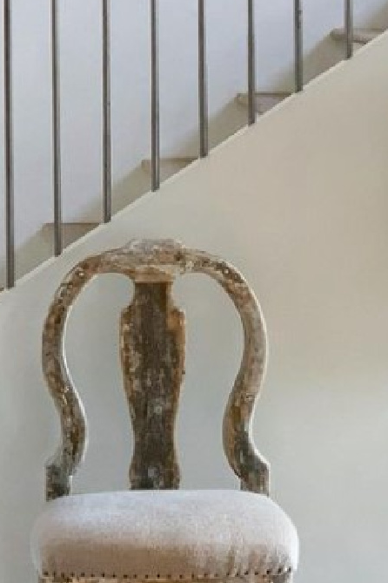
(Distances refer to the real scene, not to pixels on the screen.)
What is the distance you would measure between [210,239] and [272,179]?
178mm

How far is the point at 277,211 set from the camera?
3358mm

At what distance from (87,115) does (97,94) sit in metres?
0.06

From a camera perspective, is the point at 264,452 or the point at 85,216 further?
the point at 85,216

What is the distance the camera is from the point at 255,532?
9.36ft

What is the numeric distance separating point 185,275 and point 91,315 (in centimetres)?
21

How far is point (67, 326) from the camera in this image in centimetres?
337

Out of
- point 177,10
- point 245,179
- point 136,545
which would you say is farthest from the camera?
point 177,10

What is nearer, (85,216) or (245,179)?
(245,179)

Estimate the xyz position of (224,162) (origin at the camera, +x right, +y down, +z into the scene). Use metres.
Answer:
(0.06, -0.27, 3.33)

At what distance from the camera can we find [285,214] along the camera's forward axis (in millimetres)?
3360

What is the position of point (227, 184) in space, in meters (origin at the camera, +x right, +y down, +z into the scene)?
(0.07, -0.22, 3.34)

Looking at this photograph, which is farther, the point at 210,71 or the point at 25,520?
the point at 210,71

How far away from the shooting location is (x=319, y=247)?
11.1 ft

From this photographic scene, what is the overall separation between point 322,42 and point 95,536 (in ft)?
6.85

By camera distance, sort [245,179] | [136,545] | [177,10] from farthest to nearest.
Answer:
1. [177,10]
2. [245,179]
3. [136,545]

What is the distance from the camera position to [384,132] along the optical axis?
132 inches

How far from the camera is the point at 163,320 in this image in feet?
10.7

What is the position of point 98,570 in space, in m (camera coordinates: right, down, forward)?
(-0.16, 0.48, 2.82)

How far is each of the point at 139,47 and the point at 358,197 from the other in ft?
4.17

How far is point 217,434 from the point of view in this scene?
3407 millimetres

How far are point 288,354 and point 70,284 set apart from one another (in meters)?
0.51

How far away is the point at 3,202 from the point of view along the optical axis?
14.7 feet
